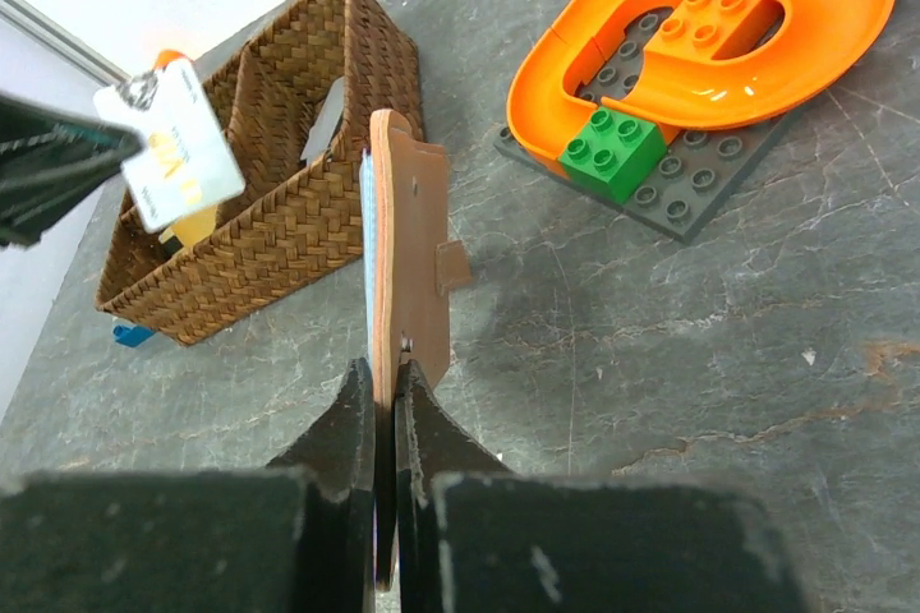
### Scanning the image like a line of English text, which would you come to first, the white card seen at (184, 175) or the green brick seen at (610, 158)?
the white card

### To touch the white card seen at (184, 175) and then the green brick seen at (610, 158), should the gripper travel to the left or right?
right

